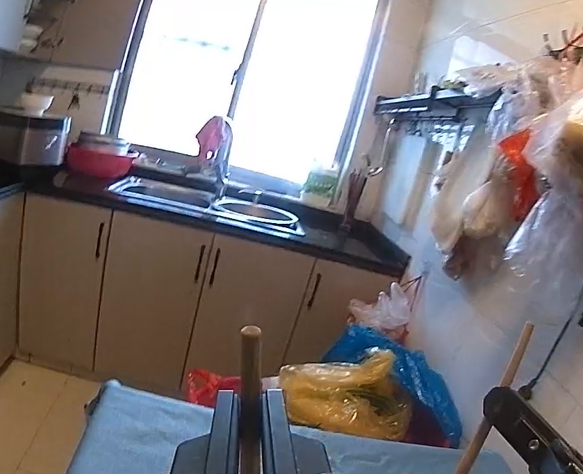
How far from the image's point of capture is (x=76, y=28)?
66.21 inches

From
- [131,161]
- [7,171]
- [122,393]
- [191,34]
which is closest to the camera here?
[122,393]

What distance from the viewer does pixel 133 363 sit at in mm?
1557

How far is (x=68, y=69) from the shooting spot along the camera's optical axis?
1736mm

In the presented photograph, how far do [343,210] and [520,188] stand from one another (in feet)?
3.923

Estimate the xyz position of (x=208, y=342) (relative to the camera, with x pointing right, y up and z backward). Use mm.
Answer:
(-316, -402, -1567)

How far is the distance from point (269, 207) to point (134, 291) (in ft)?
2.367

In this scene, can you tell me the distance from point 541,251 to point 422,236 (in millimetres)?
751

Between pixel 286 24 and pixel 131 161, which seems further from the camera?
pixel 286 24

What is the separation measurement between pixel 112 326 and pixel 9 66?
1.424 meters

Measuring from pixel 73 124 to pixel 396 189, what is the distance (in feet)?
4.962

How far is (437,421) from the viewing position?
36.57 inches

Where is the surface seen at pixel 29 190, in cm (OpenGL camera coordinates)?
(-93.6, 19.5, -133.1)

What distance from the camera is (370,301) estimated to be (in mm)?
1584

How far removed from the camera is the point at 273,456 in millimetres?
86

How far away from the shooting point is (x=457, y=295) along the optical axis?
117.6cm

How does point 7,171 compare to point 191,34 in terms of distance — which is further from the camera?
point 191,34

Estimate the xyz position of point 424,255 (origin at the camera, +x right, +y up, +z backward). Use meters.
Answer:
(0.467, -0.056, -1.441)

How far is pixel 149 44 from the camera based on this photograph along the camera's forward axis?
1.898m

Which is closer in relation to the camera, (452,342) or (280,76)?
(452,342)

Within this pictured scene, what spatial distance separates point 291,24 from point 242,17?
0.244 meters

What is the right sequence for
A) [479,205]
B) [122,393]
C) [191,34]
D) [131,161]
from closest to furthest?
1. [122,393]
2. [479,205]
3. [131,161]
4. [191,34]

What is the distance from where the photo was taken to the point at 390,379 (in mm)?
1009
